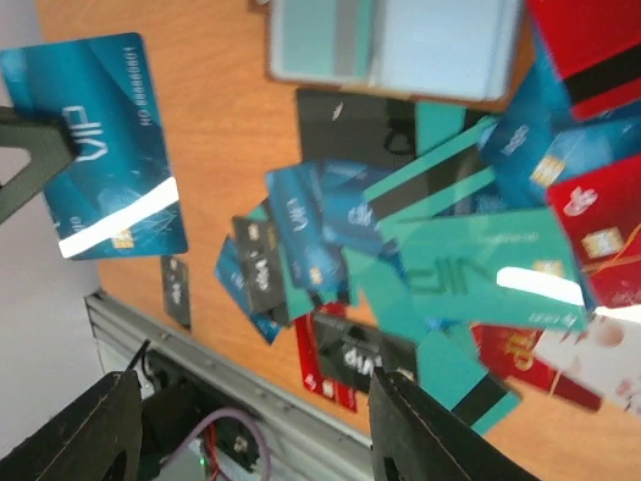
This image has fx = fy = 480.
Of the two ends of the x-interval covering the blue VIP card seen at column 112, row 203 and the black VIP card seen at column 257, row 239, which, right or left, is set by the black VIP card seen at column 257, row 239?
Right.
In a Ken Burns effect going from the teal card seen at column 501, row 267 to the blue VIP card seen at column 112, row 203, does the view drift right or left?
Left.
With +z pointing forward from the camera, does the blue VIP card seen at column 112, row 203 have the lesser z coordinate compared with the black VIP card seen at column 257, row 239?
Yes.
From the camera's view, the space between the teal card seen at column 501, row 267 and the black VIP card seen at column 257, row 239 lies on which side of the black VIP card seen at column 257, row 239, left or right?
Right.
